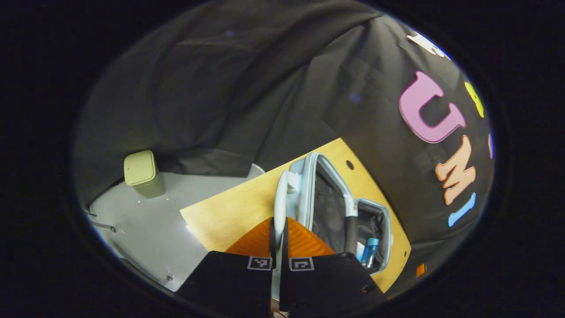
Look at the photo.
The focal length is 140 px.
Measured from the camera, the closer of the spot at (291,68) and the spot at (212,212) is the spot at (212,212).
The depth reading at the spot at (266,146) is 95.7 centimetres.
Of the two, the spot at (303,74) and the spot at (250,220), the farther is the spot at (303,74).
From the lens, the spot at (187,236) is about 57.1 centimetres away.
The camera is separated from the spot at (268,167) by 108.9 centimetres.
